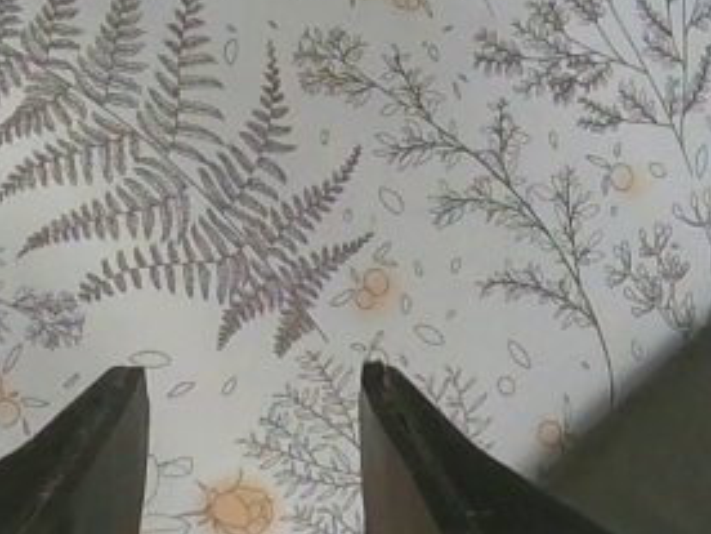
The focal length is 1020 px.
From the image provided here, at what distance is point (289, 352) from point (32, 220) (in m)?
0.09

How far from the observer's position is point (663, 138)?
35.7 cm

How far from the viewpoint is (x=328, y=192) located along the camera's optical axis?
0.32m

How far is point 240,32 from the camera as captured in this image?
0.32 meters

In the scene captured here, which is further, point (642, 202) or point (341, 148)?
point (642, 202)

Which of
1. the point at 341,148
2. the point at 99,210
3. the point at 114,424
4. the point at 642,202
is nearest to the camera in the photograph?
the point at 114,424

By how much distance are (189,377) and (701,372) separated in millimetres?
165

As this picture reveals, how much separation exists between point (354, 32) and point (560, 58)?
0.236 ft

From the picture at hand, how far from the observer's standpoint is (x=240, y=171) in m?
0.32

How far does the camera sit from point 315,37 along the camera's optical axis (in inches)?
12.73

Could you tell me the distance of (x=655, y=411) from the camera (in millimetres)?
334

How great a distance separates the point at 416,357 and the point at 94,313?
4.09 inches

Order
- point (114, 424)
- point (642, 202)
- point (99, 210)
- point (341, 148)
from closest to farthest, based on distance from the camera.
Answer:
point (114, 424), point (99, 210), point (341, 148), point (642, 202)

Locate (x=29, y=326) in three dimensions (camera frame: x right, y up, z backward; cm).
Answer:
(-9.9, -1.8, -29.9)

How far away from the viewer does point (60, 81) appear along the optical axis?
0.30 metres

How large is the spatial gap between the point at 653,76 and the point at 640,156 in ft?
0.09

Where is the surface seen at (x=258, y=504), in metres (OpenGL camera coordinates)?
(-0.031, -0.074, -0.318)

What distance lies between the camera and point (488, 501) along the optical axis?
0.09m

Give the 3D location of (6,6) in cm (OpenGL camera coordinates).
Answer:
(-10.6, 7.9, -29.7)

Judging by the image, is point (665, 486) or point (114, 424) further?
point (665, 486)

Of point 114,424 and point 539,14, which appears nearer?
point 114,424

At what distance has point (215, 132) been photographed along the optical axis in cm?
31.4

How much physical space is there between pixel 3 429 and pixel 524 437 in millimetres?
168
